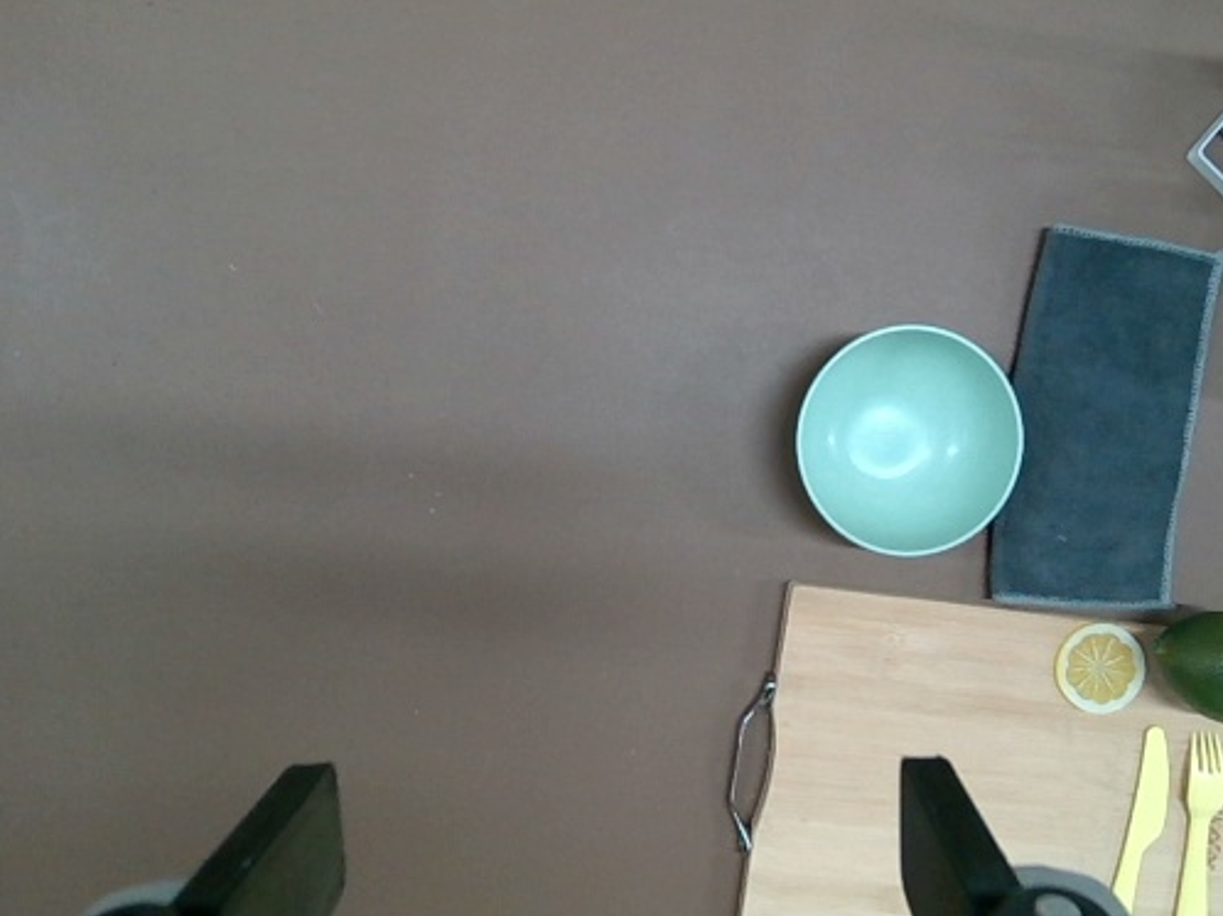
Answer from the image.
Operator: Would the slice go between two walls 0.03 metres apart? Answer yes or no.
Robot: No.
